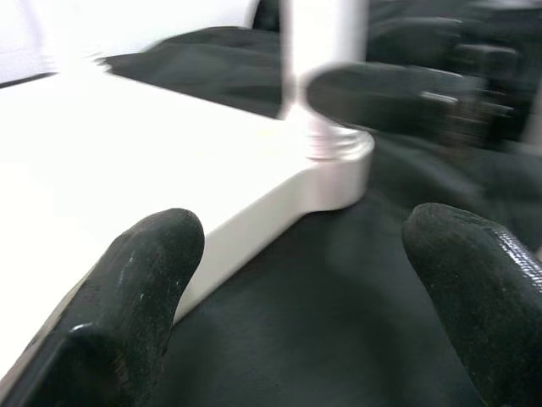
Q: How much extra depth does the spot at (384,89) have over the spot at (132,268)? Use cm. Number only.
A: 4.9
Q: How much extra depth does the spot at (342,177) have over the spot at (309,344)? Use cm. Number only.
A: 5.6
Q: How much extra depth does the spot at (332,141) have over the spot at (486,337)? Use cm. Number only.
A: 12.0
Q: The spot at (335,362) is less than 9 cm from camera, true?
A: No.
